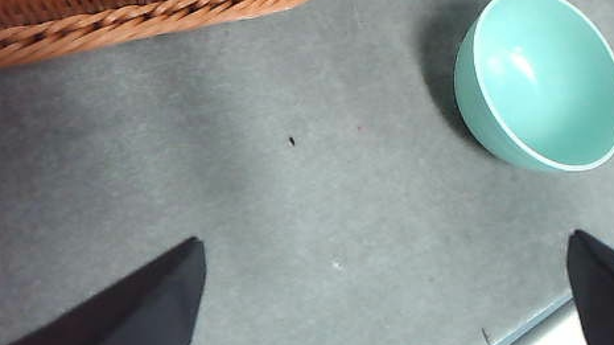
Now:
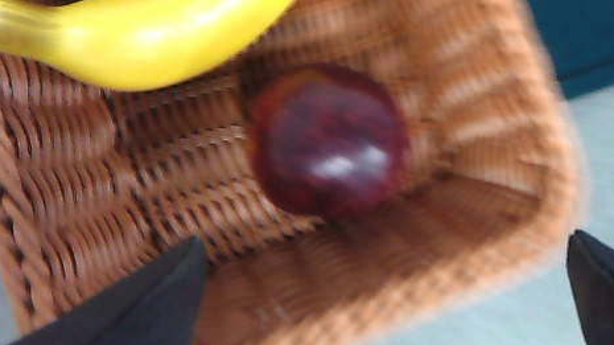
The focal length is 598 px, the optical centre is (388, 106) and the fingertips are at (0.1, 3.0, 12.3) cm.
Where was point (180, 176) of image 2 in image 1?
out of view
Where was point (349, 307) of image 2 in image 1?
[139, 9]
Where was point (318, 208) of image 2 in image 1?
out of view
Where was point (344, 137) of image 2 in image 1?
out of view
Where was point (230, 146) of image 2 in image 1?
out of view
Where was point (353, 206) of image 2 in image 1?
out of view
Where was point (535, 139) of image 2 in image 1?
out of view
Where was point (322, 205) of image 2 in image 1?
out of view
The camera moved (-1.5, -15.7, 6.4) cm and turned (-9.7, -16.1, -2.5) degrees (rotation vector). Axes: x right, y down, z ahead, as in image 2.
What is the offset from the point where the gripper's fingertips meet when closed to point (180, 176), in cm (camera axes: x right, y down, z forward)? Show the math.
Same point in image 1: out of view, so can't triangulate
Depth by eye ≈ 24.6 cm
Right of the camera = (x - centre x) · depth / focal length = (180 - 388) · 24.6 / 598 = -8.6 cm
Down from the camera = (y - centre y) · depth / focal length = (176 - 106) · 24.6 / 598 = 2.9 cm
From the fingertips = (right, down, depth) - fingertips = (-8.6, 2.9, 24.6) - (0.1, 3.0, 12.3) = (-8.7, -0.1, 12.3) cm
If I closed now, would that point be between the fingertips? no
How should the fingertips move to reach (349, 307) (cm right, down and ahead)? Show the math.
Same point in image 1: (139, 9)
Lens distortion: small
Corrected for the turn = (139, 9) rotated by (9.7, 16.1, 2.5) degrees = (320, -95)
Disparity in y = -95 - 307 = -402 px
Pixels from centre = -95 - 106 = -201 px
Depth = (focal length · move down - pixels from centre · move ahead) / disparity = (598 · (-15.7) - (-201) · 6.4) / (-402) = (-9388.6 - (-1286.4)) / (-402) = -8102.2 / (-402) = 20.2 cm
Right of the camera = (x - centre x) · depth / focal length = (349 - 388) · 20.2 / 598 = -1.3 cm
Down from the camera = (y - centre y) · depth / focal length = (307 - 106) · 20.2 / 598 = 6.8 cm
From the fingertips = (right, down, depth) - fingertips = (-1.3, 6.8, 20.2) - (0.1, 3.0, 12.3) = (-1.4, 3.8, 7.9) cm
If I closed now, would that point be between the fingertips? no
